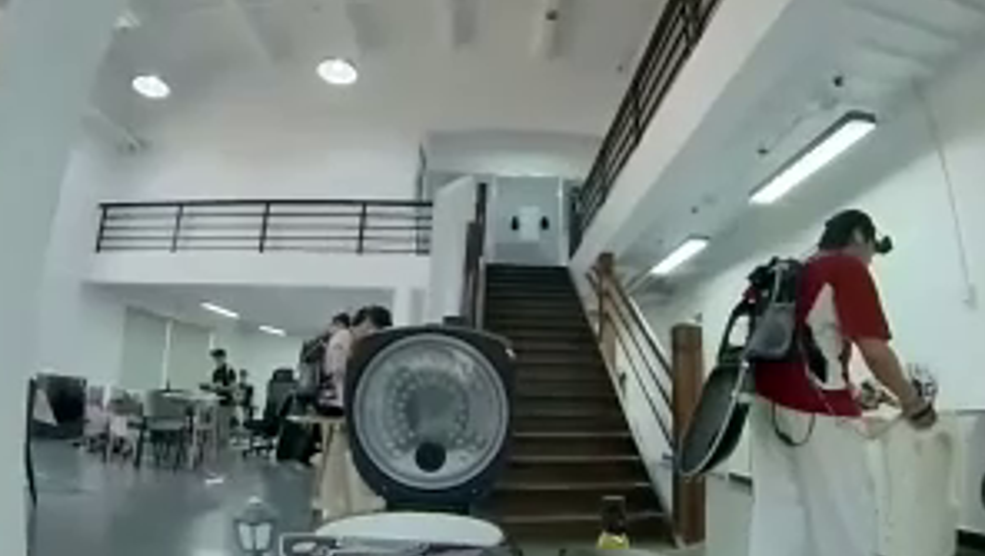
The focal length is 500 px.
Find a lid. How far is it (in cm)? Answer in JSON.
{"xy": [427, 427], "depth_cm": 73.9}
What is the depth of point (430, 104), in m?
6.51
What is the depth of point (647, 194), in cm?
377.2
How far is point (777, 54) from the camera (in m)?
2.07
